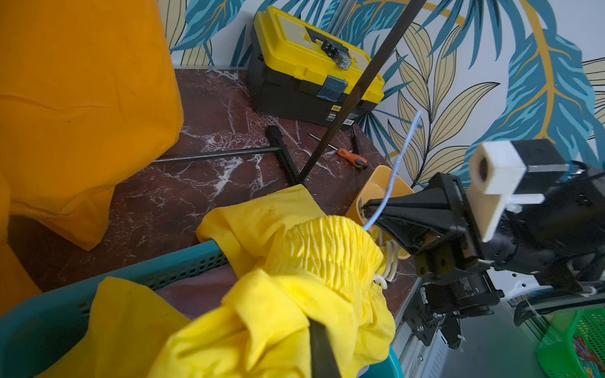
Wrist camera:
What distance is the spot at (457,247) from the camera at? Use a full sentence.
Answer:
The spot at (457,247) sits 0.223 metres from the camera.
From where this photo was taken, how far away is the spot at (70,158)? Use a full sentence.
Answer:
Along the camera's viewing axis, the spot at (70,158) is 0.261 metres out.
Can you tell me whether the spot at (51,19) or the spot at (280,57) is closer to the camera? Use a full sentence.
Answer:
Between the spot at (51,19) and the spot at (280,57), the lens is nearest to the spot at (51,19).
Tell me the distance from the viewpoint to the spot at (542,51). Use a full sentence.
Answer:
The spot at (542,51) is at a depth of 0.500 metres.
How much is the distance from the spot at (70,158) to the spot at (220,159)? Use a full sentence.
Answer:
The spot at (220,159) lies at a distance from the spot at (70,158) of about 0.228 metres.
Tell me if the spot at (110,72) is beyond 0.1 metres from the camera. (Y/N)
Answer:
Y
Please tell me the depth of the spot at (220,159) as seen from the camera. Use a full sentence.
Answer:
Measured from the camera, the spot at (220,159) is 0.465 metres away.
